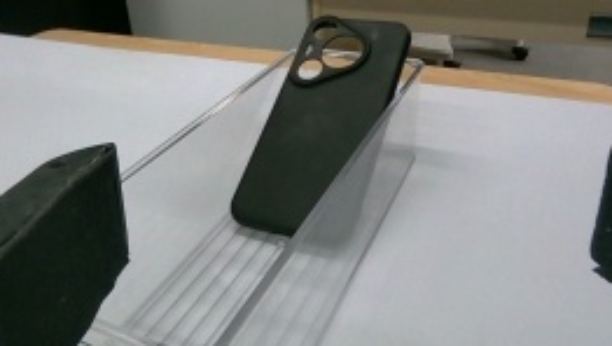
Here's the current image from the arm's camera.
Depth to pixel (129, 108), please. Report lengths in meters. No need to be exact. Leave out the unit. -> 0.48
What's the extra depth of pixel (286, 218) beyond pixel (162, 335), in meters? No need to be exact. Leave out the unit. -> 0.04
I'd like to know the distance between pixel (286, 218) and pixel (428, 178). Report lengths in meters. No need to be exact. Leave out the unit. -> 0.11
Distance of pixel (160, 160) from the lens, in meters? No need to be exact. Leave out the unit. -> 0.26
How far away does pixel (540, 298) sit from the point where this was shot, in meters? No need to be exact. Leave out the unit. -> 0.26
